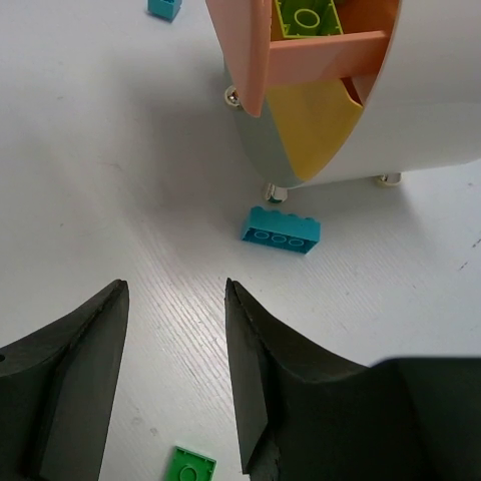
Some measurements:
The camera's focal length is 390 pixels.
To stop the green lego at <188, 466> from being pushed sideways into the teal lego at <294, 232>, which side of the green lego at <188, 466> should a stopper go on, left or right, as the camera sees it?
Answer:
right
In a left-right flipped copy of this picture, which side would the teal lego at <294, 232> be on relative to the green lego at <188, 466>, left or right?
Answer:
left
